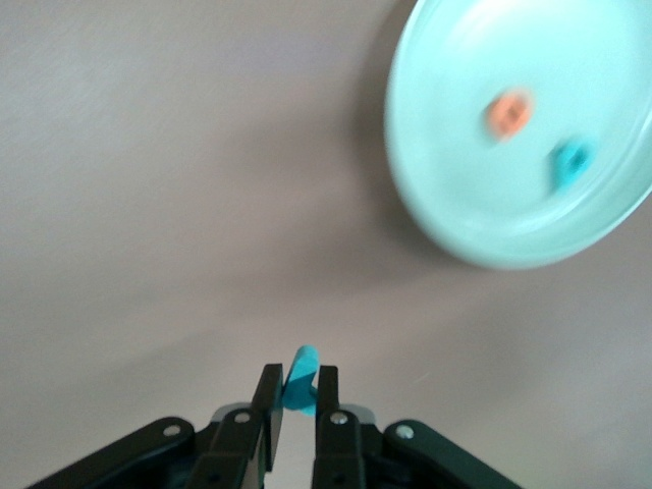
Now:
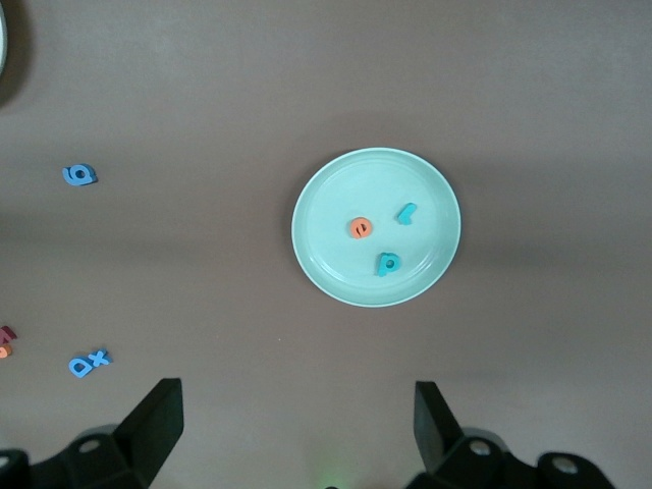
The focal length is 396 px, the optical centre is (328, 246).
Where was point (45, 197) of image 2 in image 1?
out of view
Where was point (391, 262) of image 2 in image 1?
[578, 154]
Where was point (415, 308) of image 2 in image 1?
[623, 223]
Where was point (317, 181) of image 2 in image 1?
[413, 42]
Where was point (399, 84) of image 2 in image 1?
out of view
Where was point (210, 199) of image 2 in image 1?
[208, 180]
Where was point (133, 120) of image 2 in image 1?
out of view
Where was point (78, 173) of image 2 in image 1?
out of view
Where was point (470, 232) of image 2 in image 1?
out of view
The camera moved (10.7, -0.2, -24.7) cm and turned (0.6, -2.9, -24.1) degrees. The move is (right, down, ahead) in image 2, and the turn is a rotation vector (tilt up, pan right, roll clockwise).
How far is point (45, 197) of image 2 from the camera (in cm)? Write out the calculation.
In image 1: out of view, so can't triangulate
Depth by eye ≈ 48.8 cm
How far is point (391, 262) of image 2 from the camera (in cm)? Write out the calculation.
In image 1: (578, 154)
Lens distortion: small
Without the rotation = (578, 154) rotated by (-0.6, 2.9, 24.1) degrees = (622, 273)
Disparity in x = 622 − 391 = 231 px
Pixels from centre = 622 − 328 = 294 px
Depth = (focal length × move right − pixels from centre × move ahead) ÷ disparity = (396 × 10.7 − 294 × (-24.7)) ÷ 231 = (4237.2 − (-7261.8)) ÷ 231 = 11499 ÷ 231 = 49.8 cm
